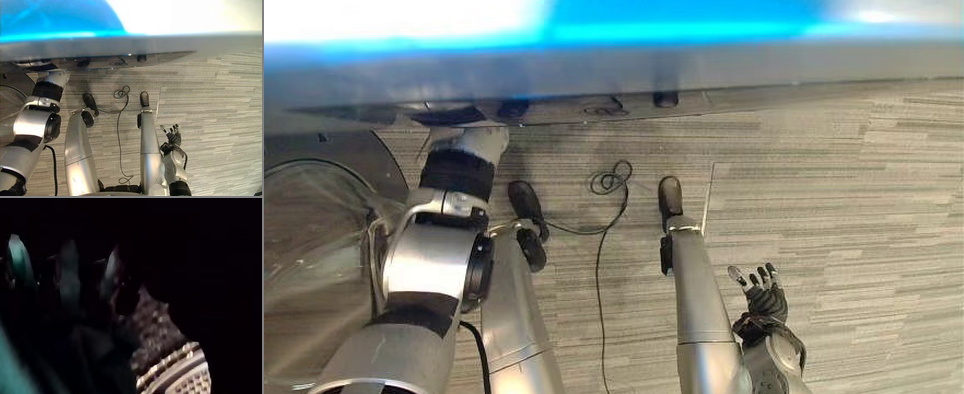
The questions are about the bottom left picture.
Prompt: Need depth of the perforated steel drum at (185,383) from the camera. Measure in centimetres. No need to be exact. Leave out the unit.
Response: 45

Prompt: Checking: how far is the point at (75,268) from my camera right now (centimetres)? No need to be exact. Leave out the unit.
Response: 13

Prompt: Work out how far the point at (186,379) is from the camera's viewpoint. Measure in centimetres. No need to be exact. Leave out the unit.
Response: 46

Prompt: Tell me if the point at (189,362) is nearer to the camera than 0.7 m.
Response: yes

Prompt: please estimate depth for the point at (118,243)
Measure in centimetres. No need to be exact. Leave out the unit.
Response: 8

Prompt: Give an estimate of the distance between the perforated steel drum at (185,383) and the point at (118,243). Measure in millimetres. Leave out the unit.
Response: 423

